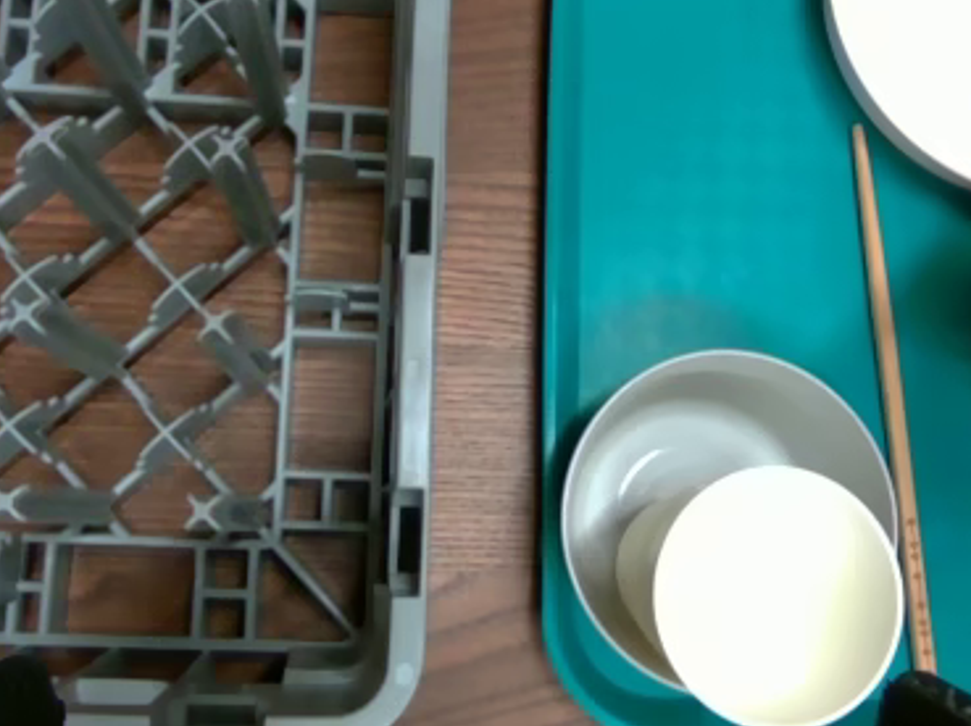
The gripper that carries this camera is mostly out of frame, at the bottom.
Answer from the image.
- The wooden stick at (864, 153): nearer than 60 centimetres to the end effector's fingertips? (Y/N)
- Y
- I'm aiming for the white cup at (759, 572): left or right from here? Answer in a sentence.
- Horizontally, the white cup at (759, 572) is offset from the gripper to the right.
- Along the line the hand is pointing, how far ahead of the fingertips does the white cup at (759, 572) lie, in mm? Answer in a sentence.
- Projected onto the approach axis, the distance from the fingertips to the white cup at (759, 572) comes to 132 millimetres.
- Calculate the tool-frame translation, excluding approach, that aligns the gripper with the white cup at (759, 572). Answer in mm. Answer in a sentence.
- The gripper should go 85 millimetres to the right and 82 millimetres down.
